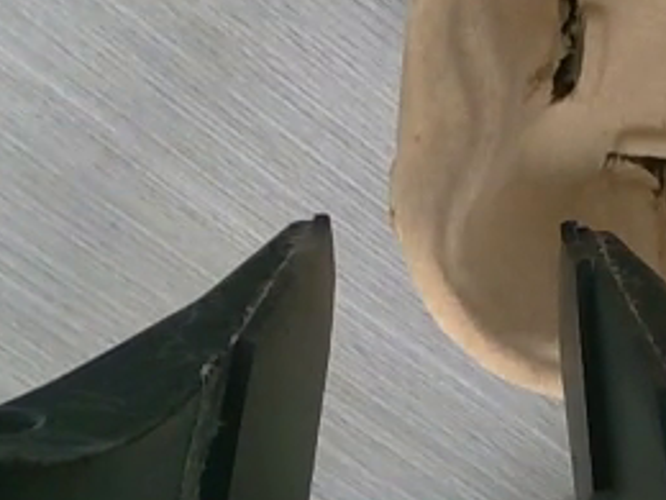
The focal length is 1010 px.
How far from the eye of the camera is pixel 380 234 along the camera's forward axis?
28.2 centimetres

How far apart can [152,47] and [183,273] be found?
6.9 cm

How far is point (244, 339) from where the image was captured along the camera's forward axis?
0.326 feet

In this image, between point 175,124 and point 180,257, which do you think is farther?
point 180,257

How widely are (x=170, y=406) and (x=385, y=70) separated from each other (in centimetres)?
18.4

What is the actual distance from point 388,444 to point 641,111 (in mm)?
159

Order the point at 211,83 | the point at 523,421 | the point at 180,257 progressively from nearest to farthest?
the point at 211,83 < the point at 180,257 < the point at 523,421

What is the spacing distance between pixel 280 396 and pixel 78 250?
19.8cm

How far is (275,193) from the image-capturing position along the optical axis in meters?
0.278

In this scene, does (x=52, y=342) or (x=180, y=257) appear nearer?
(x=180, y=257)

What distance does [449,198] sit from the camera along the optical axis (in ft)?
0.552

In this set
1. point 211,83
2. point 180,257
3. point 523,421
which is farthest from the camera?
point 523,421

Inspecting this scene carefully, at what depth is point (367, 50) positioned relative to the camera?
25.2 centimetres

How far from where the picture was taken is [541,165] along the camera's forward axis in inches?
7.91

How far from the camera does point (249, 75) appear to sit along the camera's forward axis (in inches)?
10.23

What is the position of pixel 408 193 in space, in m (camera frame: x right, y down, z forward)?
(0.013, -0.010, 0.170)

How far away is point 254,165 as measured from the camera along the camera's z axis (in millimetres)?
274

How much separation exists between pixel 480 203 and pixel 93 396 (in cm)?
10.2

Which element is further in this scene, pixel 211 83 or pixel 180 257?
pixel 180 257

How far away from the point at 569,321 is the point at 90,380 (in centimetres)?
7.8

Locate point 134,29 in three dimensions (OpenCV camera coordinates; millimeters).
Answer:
(-50, -56, 257)

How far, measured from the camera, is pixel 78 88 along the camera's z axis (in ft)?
0.878

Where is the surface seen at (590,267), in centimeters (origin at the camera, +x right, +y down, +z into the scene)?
(3.2, 0.2, 12.4)
